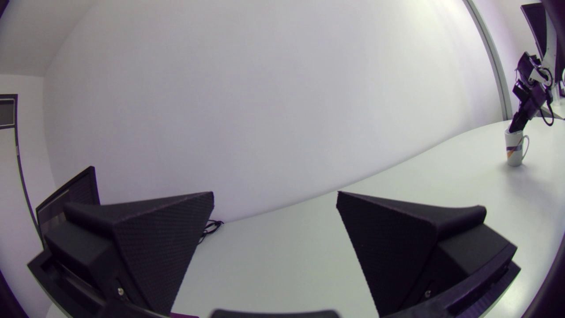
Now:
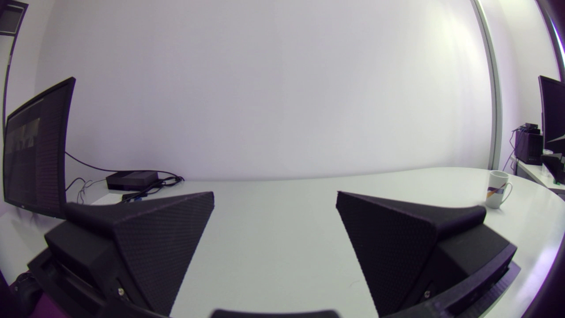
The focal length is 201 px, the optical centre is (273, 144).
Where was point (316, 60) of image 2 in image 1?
[307, 77]
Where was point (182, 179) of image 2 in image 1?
[221, 223]
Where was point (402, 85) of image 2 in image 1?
[396, 71]
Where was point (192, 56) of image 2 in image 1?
[191, 109]
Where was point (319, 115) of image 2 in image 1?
[326, 128]
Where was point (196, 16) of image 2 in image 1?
[181, 68]
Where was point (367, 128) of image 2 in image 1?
[374, 125]
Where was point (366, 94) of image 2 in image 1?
[364, 92]
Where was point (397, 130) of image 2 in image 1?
[403, 117]
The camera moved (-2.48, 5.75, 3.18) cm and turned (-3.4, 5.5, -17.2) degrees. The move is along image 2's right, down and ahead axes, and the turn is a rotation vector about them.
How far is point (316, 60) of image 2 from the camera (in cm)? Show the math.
In image 1: (307, 77)
Lens distortion: too large to triangulate
Depth ≈ 73.5 cm
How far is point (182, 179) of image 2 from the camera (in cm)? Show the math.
In image 1: (221, 223)
Lens distortion: too large to triangulate
Depth ≈ 79.7 cm
